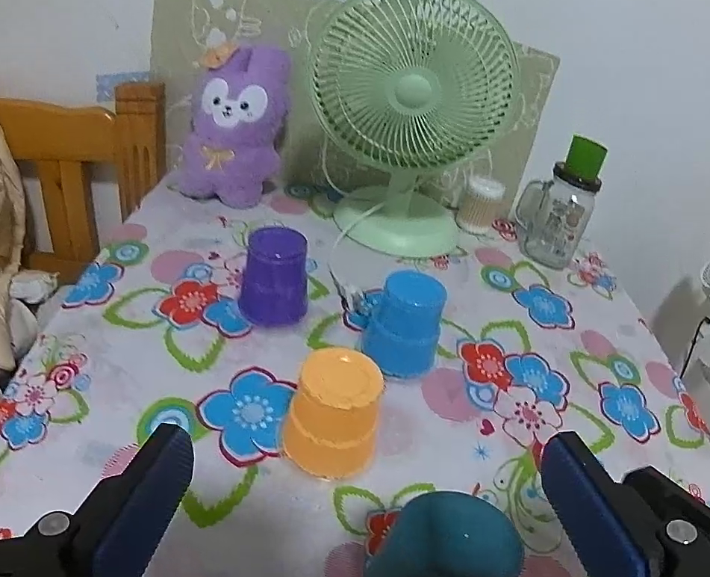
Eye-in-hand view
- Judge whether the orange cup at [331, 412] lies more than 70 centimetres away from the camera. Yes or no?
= no
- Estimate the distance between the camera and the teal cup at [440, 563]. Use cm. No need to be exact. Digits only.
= 17
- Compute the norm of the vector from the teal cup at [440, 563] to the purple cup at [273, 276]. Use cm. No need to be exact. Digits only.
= 28
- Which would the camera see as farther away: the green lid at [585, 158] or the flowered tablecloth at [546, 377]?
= green lid
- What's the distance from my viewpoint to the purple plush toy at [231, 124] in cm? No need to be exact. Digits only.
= 55
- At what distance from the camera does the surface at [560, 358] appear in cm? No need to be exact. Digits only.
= 46
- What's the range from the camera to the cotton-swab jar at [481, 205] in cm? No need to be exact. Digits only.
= 64
